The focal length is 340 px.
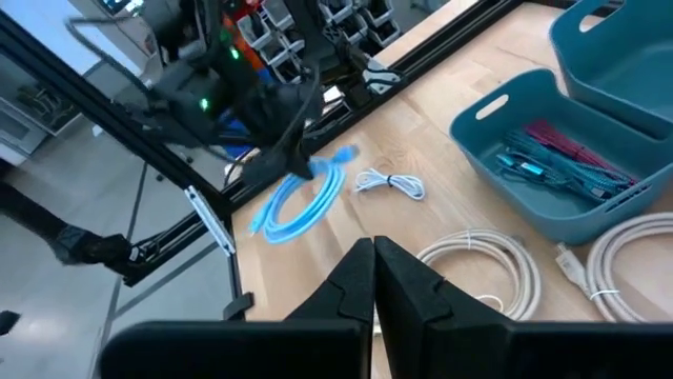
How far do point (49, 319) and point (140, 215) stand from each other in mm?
1035

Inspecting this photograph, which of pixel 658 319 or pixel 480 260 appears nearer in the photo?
pixel 658 319

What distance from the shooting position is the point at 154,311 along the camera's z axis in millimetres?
2102

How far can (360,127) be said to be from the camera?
0.682m

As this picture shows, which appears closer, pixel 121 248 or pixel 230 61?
pixel 230 61

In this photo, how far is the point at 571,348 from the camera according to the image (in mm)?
35

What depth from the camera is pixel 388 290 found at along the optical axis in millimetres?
82

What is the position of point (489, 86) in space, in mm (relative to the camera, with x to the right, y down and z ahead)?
(253, -176, 567)

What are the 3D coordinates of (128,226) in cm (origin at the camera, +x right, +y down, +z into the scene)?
(-189.1, 31.5, 303.9)

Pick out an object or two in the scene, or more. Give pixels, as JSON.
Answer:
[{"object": "coil", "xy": [300, 200]}]

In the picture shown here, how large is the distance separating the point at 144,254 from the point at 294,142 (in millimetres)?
537

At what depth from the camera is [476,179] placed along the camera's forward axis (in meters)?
0.468

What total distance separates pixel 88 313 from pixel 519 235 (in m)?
3.039

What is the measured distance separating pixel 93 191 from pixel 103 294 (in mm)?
2220

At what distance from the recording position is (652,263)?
0.312 m

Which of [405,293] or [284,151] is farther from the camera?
[284,151]

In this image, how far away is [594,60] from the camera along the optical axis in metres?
0.435

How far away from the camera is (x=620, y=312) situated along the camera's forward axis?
290mm
